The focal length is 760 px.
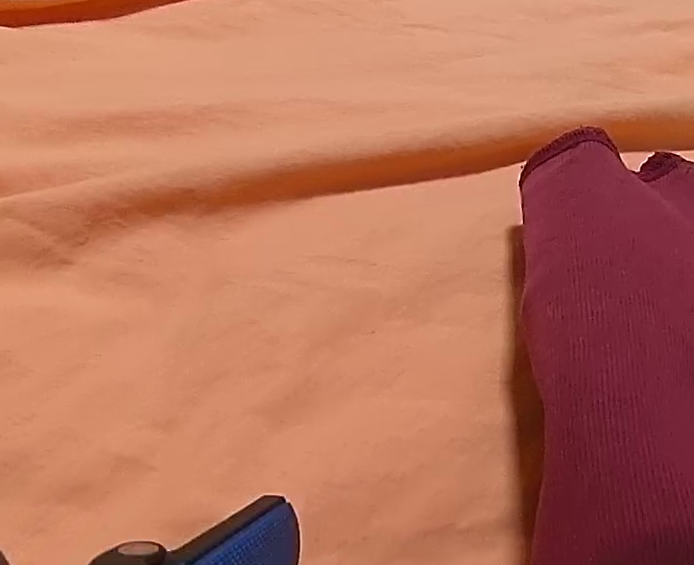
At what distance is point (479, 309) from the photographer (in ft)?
0.91

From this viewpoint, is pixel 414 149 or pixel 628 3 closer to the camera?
pixel 414 149

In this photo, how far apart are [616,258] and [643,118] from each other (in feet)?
0.65

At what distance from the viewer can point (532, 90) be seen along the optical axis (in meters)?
0.41

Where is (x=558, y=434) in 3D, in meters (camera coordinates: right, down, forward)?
(0.054, 0.040, 0.189)

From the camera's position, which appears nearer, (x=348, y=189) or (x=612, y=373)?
(x=612, y=373)

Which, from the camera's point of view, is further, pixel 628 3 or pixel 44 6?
pixel 628 3

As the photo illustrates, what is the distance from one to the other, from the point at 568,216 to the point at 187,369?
0.14m

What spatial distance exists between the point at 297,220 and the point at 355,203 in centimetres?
2.8

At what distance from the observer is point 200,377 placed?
0.24 meters

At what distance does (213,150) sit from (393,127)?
87 mm

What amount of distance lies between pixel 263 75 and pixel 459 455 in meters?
0.26

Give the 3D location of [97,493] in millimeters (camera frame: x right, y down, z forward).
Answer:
(-76, 59, 208)

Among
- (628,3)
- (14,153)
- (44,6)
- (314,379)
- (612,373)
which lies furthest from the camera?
(628,3)

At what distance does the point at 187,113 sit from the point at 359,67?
11.2cm

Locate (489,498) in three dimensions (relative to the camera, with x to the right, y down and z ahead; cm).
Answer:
(4.0, 6.3, 21.2)

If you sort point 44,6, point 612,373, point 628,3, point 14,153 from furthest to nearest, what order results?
point 628,3 → point 44,6 → point 14,153 → point 612,373

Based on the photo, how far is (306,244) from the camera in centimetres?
30.1

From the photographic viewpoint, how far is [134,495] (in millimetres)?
209

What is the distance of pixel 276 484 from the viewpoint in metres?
0.21

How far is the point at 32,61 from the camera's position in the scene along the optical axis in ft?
1.21

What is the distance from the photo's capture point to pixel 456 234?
0.31 metres

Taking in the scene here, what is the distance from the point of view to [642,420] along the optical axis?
180 mm
